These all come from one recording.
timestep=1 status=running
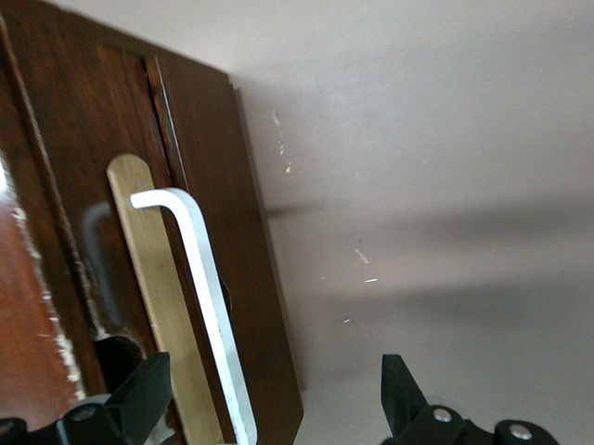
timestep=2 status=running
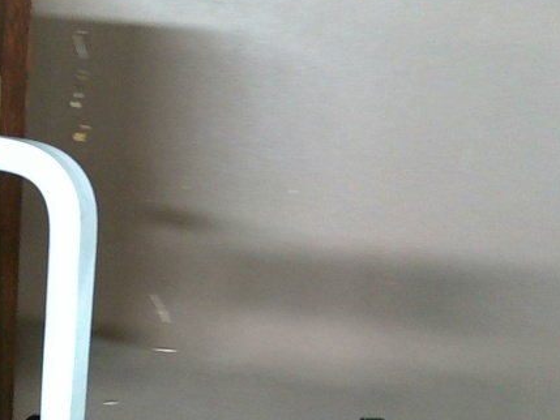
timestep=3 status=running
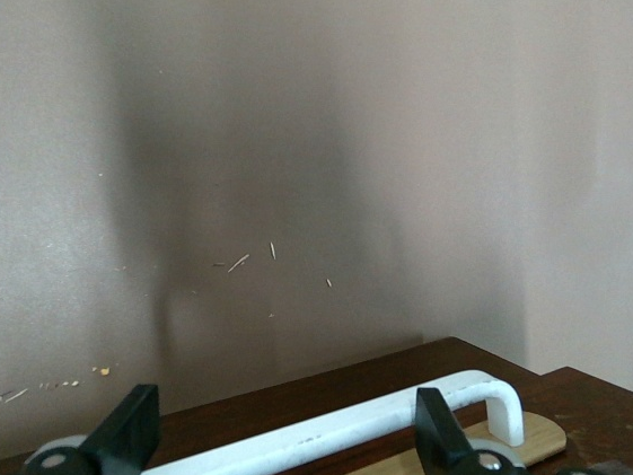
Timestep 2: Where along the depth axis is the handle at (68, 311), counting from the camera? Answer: 117 mm, roughly.
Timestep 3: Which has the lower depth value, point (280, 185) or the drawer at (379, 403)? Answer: That's the drawer at (379, 403).
